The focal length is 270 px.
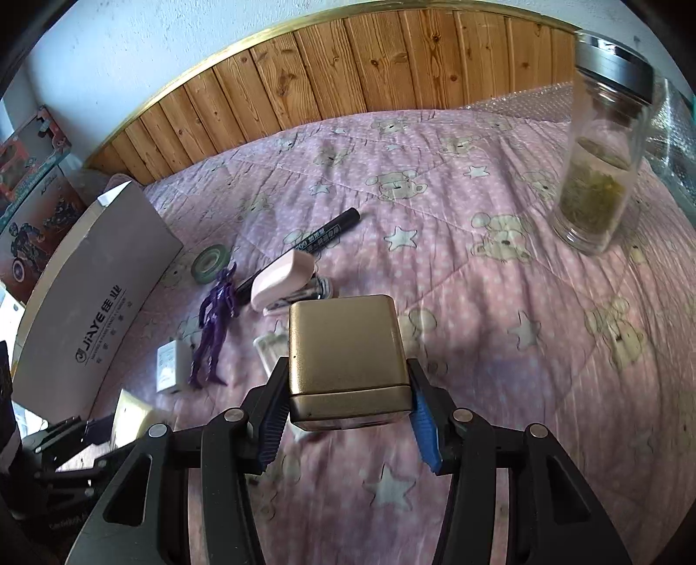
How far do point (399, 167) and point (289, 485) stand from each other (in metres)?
0.32

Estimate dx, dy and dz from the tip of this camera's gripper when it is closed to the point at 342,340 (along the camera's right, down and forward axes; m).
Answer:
(-0.003, -0.019, -0.026)

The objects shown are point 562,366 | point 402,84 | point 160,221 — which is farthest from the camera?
point 402,84

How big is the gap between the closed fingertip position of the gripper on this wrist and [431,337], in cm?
6.3

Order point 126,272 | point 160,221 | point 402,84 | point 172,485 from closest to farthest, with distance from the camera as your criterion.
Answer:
point 172,485 < point 126,272 < point 160,221 < point 402,84

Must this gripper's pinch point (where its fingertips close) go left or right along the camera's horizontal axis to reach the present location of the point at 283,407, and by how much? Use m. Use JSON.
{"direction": "left", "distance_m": 0.026}

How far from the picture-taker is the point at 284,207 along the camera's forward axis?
28.6cm

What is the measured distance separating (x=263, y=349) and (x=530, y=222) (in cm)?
24.9

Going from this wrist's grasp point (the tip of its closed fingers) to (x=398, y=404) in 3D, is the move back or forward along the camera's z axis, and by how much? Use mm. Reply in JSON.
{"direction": "back", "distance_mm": 40}

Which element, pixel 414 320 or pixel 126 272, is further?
pixel 126 272

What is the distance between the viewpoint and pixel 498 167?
0.815ft

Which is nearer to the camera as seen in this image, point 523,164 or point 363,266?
point 363,266

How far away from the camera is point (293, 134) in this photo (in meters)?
0.42

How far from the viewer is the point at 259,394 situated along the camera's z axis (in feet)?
0.29

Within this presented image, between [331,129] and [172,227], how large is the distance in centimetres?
31.1

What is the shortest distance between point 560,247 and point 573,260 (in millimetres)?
17

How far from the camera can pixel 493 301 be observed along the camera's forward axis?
16.4 centimetres

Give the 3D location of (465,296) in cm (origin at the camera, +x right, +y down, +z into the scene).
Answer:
(8.1, 0.1, 17.3)

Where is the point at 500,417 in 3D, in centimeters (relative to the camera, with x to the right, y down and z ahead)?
(8.7, 7.0, 12.3)

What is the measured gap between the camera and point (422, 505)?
10.6 centimetres

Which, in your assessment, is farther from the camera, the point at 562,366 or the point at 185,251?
the point at 185,251

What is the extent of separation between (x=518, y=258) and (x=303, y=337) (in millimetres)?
173

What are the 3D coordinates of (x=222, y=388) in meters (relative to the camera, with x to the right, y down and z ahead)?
(-0.093, 0.070, 0.176)

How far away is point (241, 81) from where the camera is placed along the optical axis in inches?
14.49

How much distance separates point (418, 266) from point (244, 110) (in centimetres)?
50.2

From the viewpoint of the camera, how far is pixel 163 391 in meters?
0.17

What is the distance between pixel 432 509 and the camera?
104 millimetres
